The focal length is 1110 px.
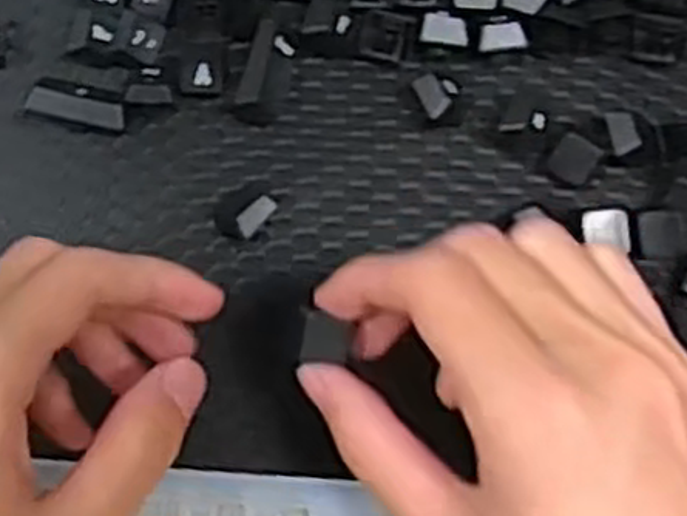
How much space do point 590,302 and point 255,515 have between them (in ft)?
0.39

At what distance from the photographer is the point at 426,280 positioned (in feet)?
0.90

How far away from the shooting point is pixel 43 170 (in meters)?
0.38

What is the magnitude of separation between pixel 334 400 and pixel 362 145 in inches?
4.54

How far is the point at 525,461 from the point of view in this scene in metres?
0.25

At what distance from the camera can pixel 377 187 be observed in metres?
0.39

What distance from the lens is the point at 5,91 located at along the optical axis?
1.260 feet

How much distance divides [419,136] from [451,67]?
0.090ft

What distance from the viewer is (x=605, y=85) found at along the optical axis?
40.2 cm

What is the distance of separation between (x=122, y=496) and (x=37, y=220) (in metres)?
0.15

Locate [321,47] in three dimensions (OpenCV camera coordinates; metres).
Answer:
(-0.008, -0.074, 0.389)

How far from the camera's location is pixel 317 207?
382mm

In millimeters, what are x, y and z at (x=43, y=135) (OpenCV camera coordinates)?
(-106, -43, 380)

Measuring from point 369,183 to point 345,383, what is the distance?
0.335ft

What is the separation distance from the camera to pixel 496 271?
0.28 metres

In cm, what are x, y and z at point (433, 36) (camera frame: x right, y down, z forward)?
(3.0, -7.6, 38.5)

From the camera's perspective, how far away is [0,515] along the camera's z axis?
23.8 cm
